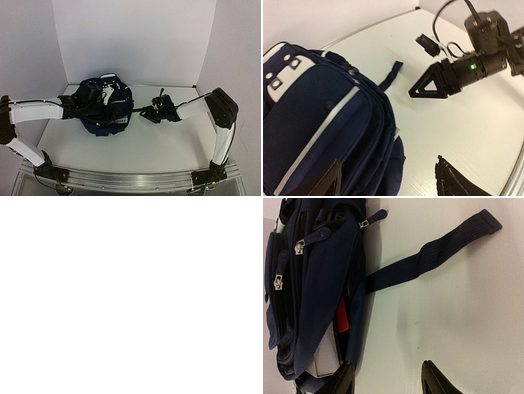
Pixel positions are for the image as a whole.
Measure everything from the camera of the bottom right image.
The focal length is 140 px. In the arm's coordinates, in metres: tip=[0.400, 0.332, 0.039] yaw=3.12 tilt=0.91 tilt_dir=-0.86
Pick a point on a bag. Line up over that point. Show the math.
Bag: at (312, 275)
Spot straight below the gripper: (422, 354)
Error right in the picture ≈ -0.071 m
Error up in the picture ≈ 0.075 m
Picture right, in the arm's axes = (cos(yaw), sin(yaw)) = (cos(3.12), sin(3.12)) = (-1.000, 0.022)
Picture up, in the arm's axes = (-sin(yaw), cos(yaw)) = (-0.022, -1.000)
Move = error right × picture right + error up × picture up = -0.071 × (-1.000, 0.022) + 0.075 × (-0.022, -1.000) = (0.069, -0.077) m
Goal = tip + move = (0.400, 0.332) + (0.069, -0.077) = (0.469, 0.255) m
Length of the move = √(0.069² + (-0.077)²) = 0.103 m
Lined up already (within 0.02 m)? 0.103 ≥ 0.02, so no
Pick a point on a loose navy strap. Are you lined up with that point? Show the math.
Loose navy strap: at (434, 259)
Spot straight below the gripper: (422, 354)
Error right in the picture ≈ 0.022 m
Error up in the picture ≈ 0.085 m
Picture right, in the arm's axes = (cos(yaw), sin(yaw)) = (cos(3.12), sin(3.12)) = (-1.000, 0.022)
Picture up, in the arm's axes = (-sin(yaw), cos(yaw)) = (-0.022, -1.000)
Move = error right × picture right + error up × picture up = 0.022 × (-1.000, 0.022) + 0.085 × (-0.022, -1.000) = (-0.024, -0.085) m
Goal = tip + move = (0.400, 0.332) + (-0.024, -0.085) = (0.376, 0.247) m
Length of the move = √((-0.024)² + (-0.085)²) = 0.088 m
Lined up (within 0.02 m)? 0.088 ≥ 0.02, so no
